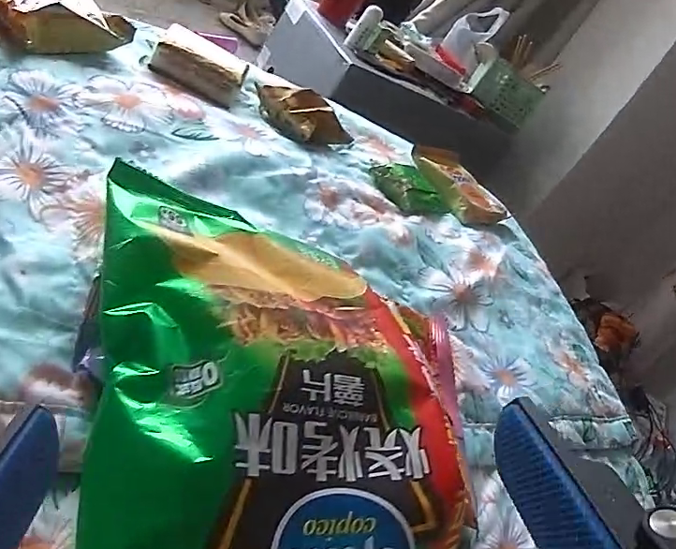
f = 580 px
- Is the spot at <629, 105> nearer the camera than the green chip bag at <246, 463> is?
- no
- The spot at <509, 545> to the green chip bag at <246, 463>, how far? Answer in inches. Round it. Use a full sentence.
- As the crow flies, the spot at <509, 545> to the green chip bag at <246, 463> is 7 in.
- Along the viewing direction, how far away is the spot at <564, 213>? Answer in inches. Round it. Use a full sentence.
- The camera sees the spot at <564, 213> at a depth of 60 in.
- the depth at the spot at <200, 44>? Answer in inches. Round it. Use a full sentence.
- The distance from the camera to the spot at <200, 44> comes out to 17 in.
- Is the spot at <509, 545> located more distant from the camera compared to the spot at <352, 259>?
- no
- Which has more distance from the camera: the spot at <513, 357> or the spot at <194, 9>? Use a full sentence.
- Of the spot at <194, 9> and the spot at <513, 357>, the more distant from the viewpoint is the spot at <194, 9>.
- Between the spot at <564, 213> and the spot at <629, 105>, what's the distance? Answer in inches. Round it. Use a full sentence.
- The distance of the spot at <564, 213> from the spot at <629, 105> is about 14 in.
